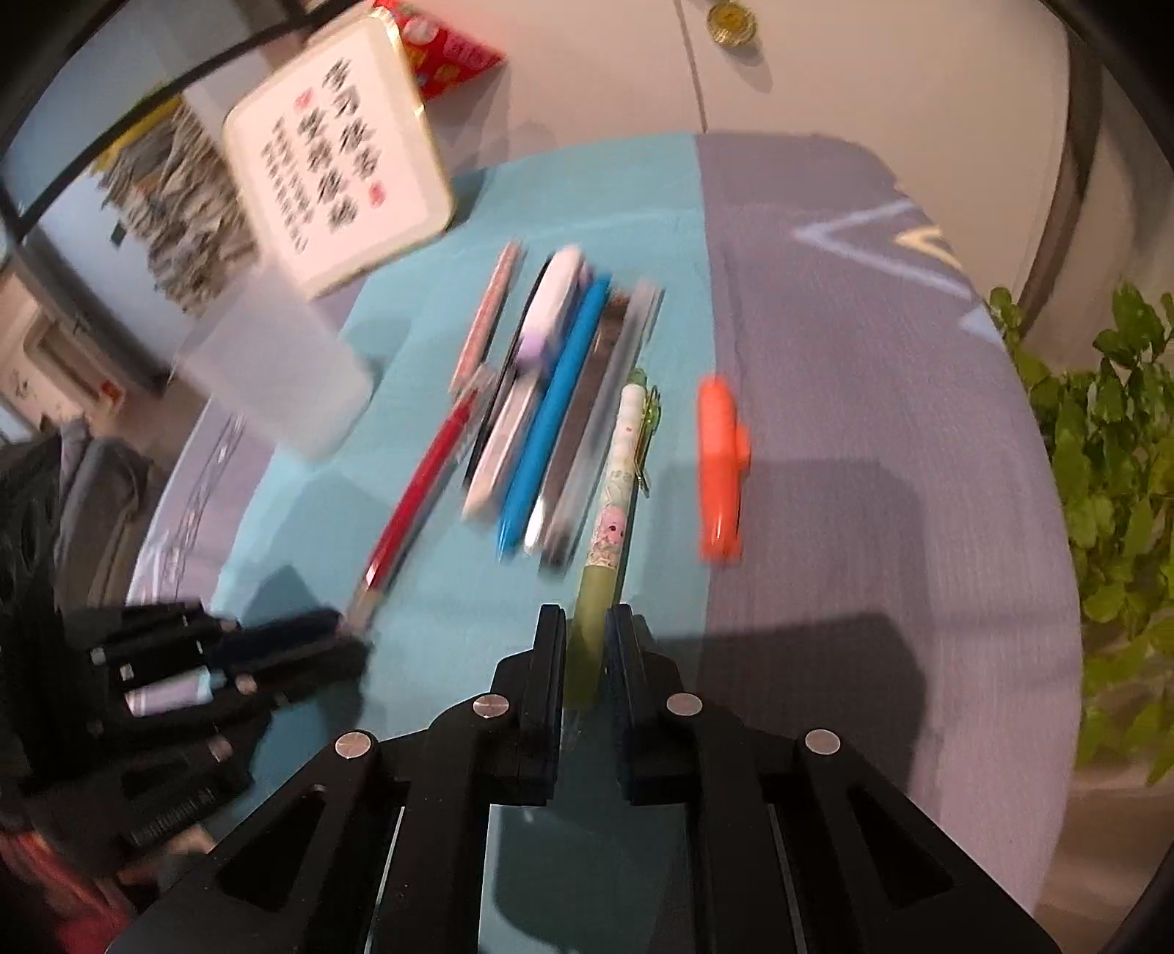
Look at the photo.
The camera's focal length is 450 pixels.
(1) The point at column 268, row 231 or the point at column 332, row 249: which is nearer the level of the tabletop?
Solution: the point at column 332, row 249
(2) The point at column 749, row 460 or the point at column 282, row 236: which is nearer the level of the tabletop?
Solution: the point at column 749, row 460
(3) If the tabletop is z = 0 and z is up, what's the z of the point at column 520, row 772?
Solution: roughly 61 mm
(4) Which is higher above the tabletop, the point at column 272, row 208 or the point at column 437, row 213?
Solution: the point at column 272, row 208
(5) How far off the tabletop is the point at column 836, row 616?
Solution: roughly 0 mm
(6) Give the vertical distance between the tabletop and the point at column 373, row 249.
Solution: roughly 15 mm
